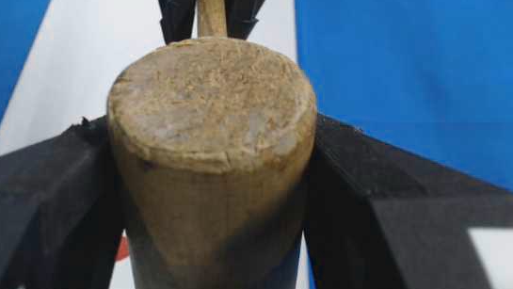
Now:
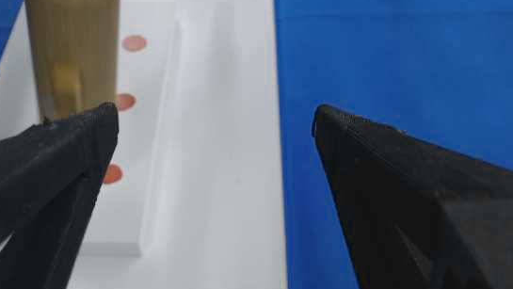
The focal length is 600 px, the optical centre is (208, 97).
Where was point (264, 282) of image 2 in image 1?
out of view
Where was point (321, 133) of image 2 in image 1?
on the gripper
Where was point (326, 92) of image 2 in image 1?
hidden
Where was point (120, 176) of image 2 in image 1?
out of view
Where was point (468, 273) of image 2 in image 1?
on the gripper
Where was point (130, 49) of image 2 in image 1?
hidden
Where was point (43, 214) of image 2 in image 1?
on the gripper
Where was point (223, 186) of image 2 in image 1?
out of view
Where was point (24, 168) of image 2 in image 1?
on the gripper
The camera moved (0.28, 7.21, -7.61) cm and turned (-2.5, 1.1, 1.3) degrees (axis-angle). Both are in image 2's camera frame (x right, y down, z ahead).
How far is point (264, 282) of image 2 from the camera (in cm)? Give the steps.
Same point in image 1: out of view, so can't triangulate
Estimated depth ≈ 36.3 cm
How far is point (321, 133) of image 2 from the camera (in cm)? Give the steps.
Same point in image 1: it moves with the camera, so can't triangulate
Estimated depth ≈ 15.9 cm
